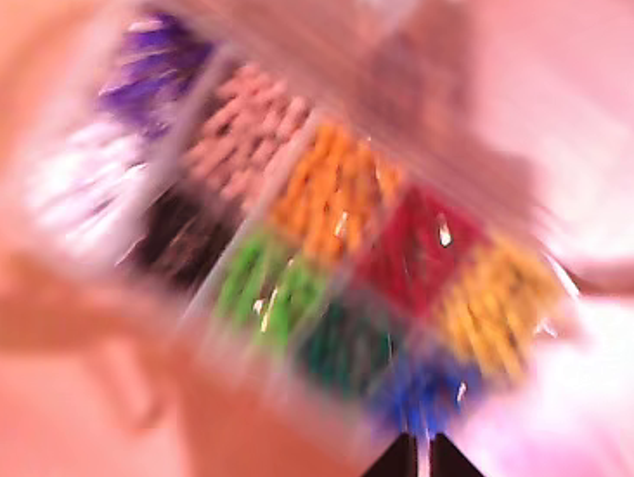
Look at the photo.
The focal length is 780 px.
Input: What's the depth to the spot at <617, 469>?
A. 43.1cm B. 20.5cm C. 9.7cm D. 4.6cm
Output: B.
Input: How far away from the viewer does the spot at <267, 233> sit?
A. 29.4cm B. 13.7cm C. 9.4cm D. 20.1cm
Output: D.
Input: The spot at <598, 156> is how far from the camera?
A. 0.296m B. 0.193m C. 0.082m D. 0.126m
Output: B.
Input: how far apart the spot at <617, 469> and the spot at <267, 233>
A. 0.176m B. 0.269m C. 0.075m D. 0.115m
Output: D.
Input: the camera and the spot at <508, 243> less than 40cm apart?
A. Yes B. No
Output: A.
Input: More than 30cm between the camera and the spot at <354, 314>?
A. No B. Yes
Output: A.
